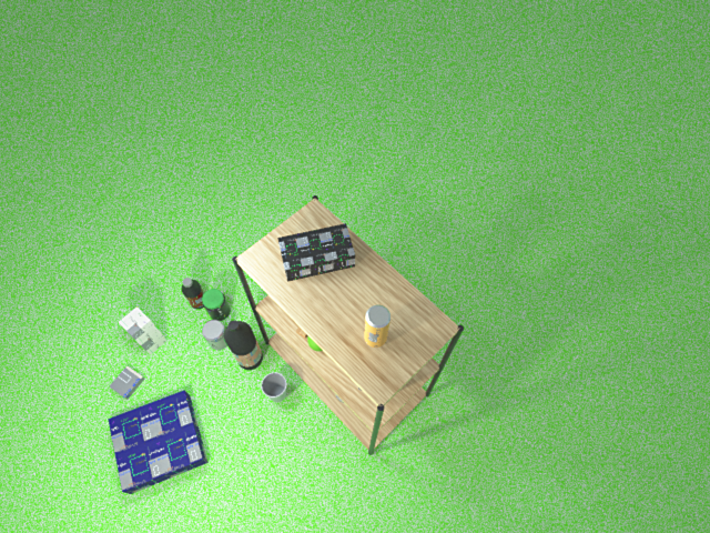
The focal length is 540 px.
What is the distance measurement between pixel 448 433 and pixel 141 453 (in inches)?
37.99

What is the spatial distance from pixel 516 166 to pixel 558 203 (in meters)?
0.24

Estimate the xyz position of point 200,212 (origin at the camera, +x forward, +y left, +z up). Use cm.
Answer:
(216.1, 61.3, 21.3)

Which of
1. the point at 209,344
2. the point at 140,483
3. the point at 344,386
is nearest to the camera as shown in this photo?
the point at 344,386

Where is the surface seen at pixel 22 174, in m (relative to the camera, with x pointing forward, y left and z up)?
(2.236, 1.358, 0.374)

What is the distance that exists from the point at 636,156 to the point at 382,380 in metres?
1.75

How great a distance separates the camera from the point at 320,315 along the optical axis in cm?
129.6

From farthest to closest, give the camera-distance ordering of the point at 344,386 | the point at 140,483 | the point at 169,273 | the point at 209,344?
the point at 169,273
the point at 209,344
the point at 140,483
the point at 344,386

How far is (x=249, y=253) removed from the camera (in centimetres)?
137.2

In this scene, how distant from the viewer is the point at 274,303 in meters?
1.64

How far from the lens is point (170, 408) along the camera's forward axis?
1729 mm

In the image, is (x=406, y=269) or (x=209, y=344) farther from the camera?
(x=406, y=269)

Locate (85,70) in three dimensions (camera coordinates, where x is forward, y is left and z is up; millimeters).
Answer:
(2513, 1237, 901)

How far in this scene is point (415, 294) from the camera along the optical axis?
1.32 metres

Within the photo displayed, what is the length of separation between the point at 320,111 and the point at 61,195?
1121mm

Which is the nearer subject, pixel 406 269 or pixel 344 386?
pixel 344 386

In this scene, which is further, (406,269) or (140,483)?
(406,269)

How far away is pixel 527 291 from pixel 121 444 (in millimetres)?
1473

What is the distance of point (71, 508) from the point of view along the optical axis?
5.451 feet

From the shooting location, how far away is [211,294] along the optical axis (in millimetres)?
1863

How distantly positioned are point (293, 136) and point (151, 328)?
1032mm

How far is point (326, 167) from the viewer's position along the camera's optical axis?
7.457 feet

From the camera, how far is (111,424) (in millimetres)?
1704
